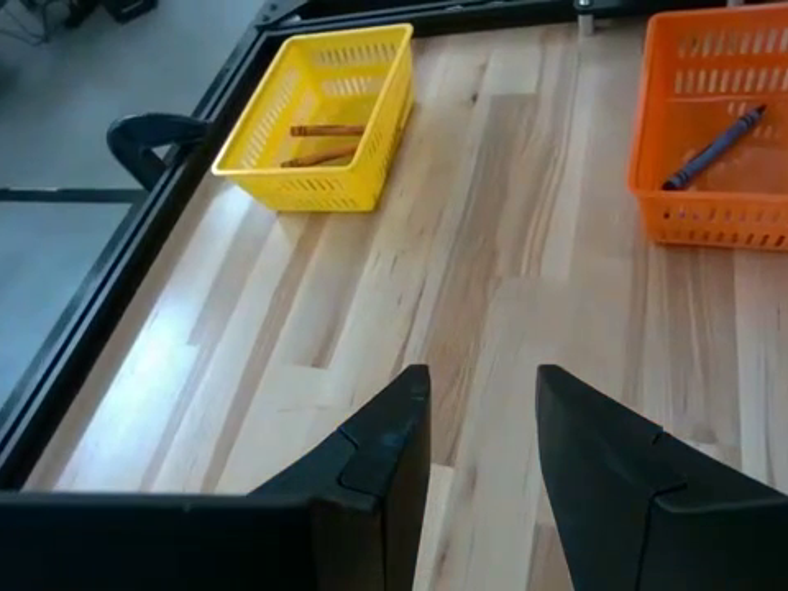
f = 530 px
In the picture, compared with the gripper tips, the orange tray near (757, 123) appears higher.
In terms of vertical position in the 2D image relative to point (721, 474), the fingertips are further up.
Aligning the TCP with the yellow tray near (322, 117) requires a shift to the left.
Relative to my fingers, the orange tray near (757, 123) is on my right.
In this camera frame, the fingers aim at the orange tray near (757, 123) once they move up.
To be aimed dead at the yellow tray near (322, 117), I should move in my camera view up.
